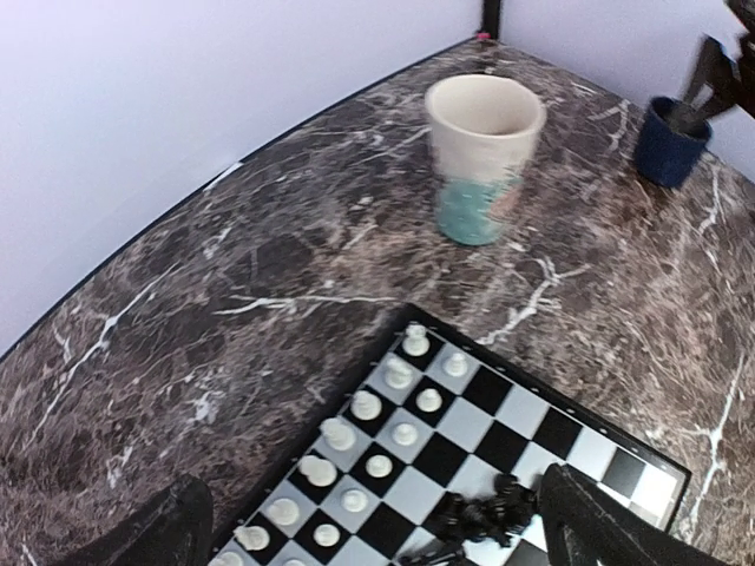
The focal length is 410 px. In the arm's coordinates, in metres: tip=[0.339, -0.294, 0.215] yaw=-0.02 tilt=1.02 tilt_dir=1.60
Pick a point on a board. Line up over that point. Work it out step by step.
Board: pixel (499, 421)
Going straight down, the gripper lands at: (399, 516)
Error right in the image ≈ 0.076 m
Error up in the image ≈ 0.065 m
Image right, in the arm's axes = (cos(yaw), sin(yaw)) = (cos(-0.02), sin(-0.02)) = (1.000, -0.020)
Image up, in the arm's axes = (-sin(yaw), cos(yaw)) = (0.020, 1.000)
Move = error right × image right + error up × image up = 0.076 × (1.000, -0.020) + 0.065 × (0.020, 1.000) = (0.077, 0.063) m
New position = tip + move = (0.339, -0.294) + (0.077, 0.063) = (0.416, -0.231) m
Distance to move = √(0.077² + 0.063²) = 0.099 m
Lined up already (within 0.02 m)? 0.099 ≥ 0.02, so no
